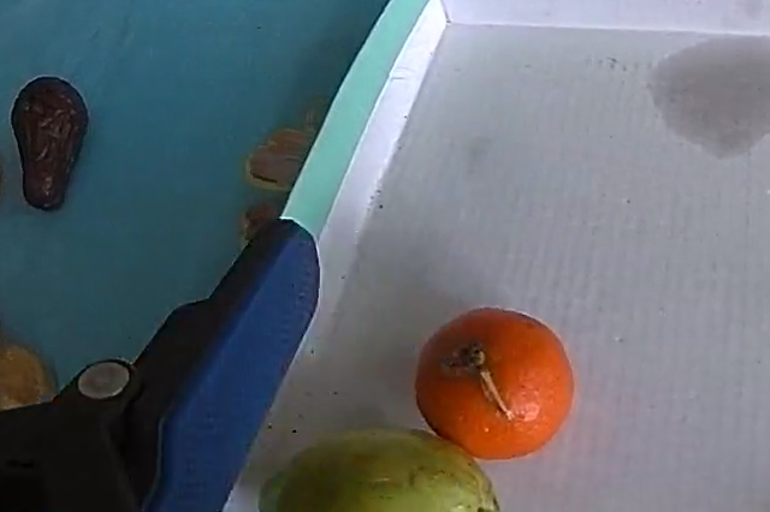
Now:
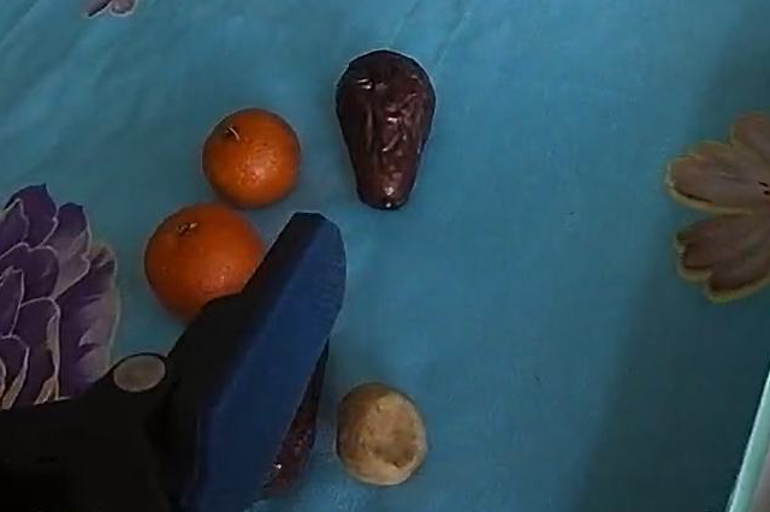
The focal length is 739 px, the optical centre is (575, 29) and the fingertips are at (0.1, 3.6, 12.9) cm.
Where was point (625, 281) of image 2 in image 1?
[200, 255]
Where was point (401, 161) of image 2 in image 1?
[51, 168]
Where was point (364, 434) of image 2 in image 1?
out of view
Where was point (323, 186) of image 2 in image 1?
[13, 195]
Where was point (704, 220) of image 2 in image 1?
[268, 198]
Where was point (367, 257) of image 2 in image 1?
[29, 249]
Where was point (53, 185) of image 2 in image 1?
out of view
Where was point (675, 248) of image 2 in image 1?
[242, 224]
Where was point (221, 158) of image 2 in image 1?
out of view
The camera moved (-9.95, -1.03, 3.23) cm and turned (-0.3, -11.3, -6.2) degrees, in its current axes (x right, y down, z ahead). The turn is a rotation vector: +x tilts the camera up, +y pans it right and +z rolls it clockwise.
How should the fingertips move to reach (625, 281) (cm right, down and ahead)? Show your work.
In image 1: (200, 255)
Lens distortion: too large to triangulate
Depth by eye ≈ 19.8 cm
Right of the camera ≈ 1.4 cm
Down from the camera ≈ 7.1 cm
Offset = (right, down, depth) - fingertips = (1.4, 7.1, 19.8) - (0.1, 3.6, 12.9) = (1.3, 3.5, 6.9) cm
Between the fingers? no
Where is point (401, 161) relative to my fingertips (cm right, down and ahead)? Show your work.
In image 1: (51, 168)
Lens distortion: too large to triangulate
Depth by eye ≈ 22.7 cm
Right of the camera ≈ -5.5 cm
Down from the camera ≈ 4.2 cm
Offset = (right, down, depth) - fingertips = (-5.5, 4.2, 22.7) - (0.1, 3.6, 12.9) = (-5.6, 0.6, 9.8) cm
Between the fingers? no
